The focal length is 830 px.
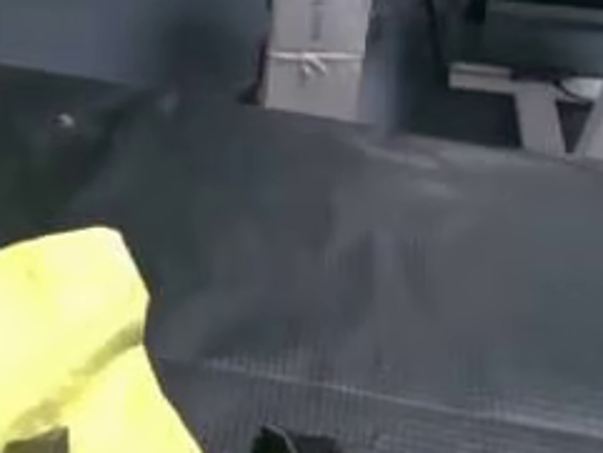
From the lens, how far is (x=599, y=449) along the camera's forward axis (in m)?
0.25

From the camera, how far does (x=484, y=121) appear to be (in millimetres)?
1727

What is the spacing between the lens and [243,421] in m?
0.24

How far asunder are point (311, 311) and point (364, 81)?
1.56m

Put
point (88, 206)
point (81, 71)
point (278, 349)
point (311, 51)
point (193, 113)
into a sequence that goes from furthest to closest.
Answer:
point (81, 71) > point (311, 51) > point (193, 113) > point (88, 206) > point (278, 349)

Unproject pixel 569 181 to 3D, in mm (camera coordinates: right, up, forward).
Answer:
(97, 16, 334)

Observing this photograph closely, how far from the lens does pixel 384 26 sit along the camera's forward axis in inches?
77.80

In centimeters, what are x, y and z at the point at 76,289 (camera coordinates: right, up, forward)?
(-7.2, -2.0, 25.7)

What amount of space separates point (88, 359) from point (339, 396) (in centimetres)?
7.4

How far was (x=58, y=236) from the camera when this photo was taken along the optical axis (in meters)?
0.27

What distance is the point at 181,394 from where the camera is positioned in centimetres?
23.9

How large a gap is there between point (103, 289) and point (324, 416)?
7.9cm

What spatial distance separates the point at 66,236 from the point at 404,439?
127mm

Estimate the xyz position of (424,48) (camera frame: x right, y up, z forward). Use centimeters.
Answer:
(25.5, 38.8, 191.5)

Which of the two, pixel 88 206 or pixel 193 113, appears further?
pixel 193 113

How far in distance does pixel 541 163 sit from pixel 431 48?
1.63 m

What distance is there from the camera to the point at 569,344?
274 mm

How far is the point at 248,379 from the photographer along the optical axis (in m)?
0.25

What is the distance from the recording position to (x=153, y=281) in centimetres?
27.1

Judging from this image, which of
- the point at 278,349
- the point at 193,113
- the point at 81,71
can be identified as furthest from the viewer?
the point at 81,71

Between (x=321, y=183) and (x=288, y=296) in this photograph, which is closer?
(x=288, y=296)

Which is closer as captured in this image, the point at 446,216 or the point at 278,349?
the point at 278,349

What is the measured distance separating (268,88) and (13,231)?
0.79m
